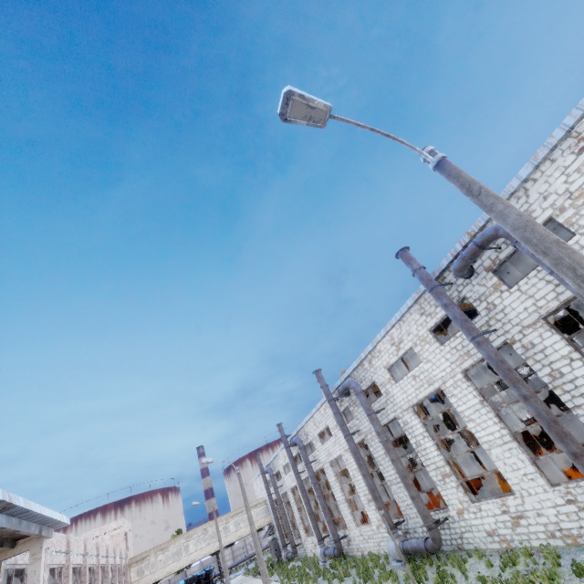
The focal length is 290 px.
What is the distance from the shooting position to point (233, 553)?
58.5 m

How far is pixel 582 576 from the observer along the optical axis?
9.21 m

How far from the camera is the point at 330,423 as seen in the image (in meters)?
26.0

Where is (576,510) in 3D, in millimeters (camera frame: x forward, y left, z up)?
(10930, -10639, -8180)

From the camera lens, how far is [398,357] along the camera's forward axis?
1792 centimetres

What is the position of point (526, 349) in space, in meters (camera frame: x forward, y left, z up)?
(11.77, -9.44, -2.34)

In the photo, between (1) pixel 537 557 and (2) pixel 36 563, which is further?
(1) pixel 537 557

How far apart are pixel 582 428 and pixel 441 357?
15.9 meters

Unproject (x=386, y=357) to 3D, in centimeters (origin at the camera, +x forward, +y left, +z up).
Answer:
(1883, -609, -421)

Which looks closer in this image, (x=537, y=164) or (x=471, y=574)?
(x=537, y=164)

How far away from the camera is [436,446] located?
16359 mm

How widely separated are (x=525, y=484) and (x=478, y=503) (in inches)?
121

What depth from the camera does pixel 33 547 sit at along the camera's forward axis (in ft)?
35.5

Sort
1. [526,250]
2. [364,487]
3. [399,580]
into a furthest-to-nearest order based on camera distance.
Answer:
[364,487] > [399,580] > [526,250]

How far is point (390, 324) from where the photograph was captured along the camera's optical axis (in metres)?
17.9

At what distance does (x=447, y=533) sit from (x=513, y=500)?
5.46m

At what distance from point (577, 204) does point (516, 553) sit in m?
14.0

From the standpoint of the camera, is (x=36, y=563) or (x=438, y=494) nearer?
(x=36, y=563)

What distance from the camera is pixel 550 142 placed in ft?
33.3

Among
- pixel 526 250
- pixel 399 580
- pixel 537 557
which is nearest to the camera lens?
pixel 526 250

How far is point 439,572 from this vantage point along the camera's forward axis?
13.4 metres

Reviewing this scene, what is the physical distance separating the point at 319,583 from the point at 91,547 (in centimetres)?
1776

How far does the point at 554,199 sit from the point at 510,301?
406 centimetres
